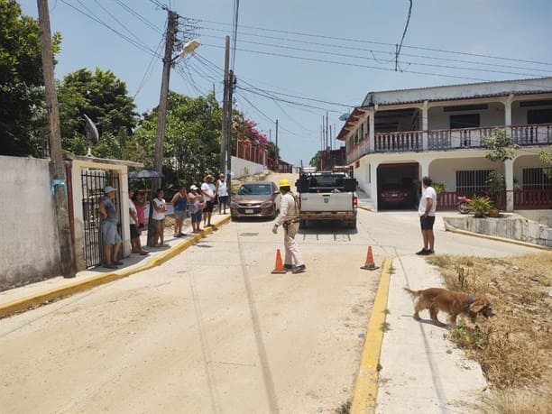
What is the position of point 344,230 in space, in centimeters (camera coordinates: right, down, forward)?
(228, 79, 1450)

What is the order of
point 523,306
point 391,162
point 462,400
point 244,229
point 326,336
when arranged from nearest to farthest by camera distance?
point 462,400 < point 326,336 < point 523,306 < point 244,229 < point 391,162

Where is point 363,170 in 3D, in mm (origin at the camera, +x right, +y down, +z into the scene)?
(5405, -2240, 26875)

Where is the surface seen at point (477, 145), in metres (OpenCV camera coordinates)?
(9.45, -2.88, 20.30)

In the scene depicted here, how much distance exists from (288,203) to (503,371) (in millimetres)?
4980

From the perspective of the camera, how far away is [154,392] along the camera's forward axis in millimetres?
3658

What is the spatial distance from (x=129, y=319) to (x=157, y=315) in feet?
1.18

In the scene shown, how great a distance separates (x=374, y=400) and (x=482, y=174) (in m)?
21.1

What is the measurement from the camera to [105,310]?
20.0 ft

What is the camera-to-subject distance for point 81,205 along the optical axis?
26.6 feet

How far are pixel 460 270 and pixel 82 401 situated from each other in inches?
245

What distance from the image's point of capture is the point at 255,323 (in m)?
5.42

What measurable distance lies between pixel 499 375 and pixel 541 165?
2125 cm

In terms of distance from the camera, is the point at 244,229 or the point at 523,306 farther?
the point at 244,229

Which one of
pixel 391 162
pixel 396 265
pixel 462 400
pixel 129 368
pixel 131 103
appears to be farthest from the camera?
pixel 131 103

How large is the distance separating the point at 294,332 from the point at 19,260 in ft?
15.6

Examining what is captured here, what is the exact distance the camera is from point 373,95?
24.2 metres

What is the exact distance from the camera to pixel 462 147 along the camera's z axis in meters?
20.2

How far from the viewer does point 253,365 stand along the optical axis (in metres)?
4.17

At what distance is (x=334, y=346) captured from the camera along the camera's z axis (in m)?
4.66

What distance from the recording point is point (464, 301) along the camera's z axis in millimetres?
4891

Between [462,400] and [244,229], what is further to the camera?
[244,229]

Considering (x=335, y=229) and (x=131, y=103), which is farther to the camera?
(x=131, y=103)
